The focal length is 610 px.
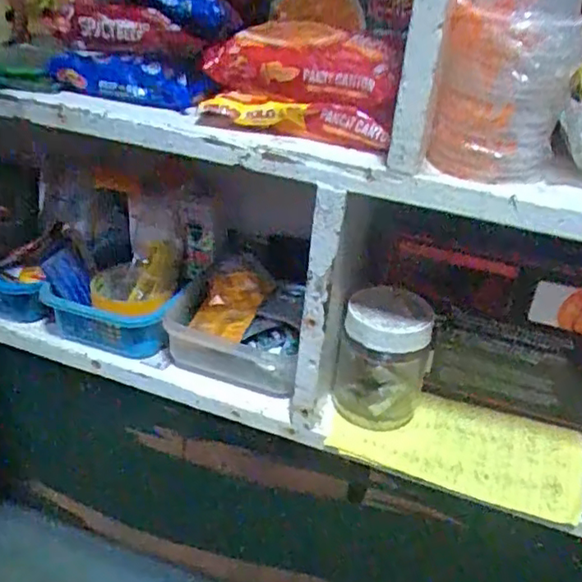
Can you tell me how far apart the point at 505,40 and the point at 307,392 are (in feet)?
0.964

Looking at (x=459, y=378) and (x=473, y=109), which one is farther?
(x=459, y=378)

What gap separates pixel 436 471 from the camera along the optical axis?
48.2 centimetres

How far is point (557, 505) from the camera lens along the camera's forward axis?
45.6 cm

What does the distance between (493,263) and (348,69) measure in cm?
19.1

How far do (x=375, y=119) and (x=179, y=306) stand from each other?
10.46 inches

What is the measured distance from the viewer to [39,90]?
1.587 feet

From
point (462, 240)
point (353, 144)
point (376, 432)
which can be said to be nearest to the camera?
point (353, 144)

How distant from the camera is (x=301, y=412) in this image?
516 mm

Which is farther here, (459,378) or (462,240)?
(459,378)

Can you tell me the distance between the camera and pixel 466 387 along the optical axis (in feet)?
1.788

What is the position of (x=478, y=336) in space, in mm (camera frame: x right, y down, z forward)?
(160, 39, 519)

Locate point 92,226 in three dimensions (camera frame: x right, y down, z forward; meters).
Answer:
(-0.228, -0.074, 0.701)

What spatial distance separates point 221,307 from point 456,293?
0.732 ft

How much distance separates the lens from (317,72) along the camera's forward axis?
40.4cm

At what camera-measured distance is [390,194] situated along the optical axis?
0.389 meters

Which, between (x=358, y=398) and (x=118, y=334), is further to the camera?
(x=118, y=334)

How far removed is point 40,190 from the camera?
2.125 ft

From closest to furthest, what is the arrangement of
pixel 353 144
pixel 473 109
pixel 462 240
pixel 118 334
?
pixel 473 109 → pixel 353 144 → pixel 462 240 → pixel 118 334

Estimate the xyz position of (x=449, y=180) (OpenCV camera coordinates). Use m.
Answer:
(0.099, -0.069, 0.381)

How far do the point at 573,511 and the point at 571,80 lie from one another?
0.306 metres

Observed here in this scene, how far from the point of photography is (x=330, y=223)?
0.421 m

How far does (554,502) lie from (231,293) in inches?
13.10
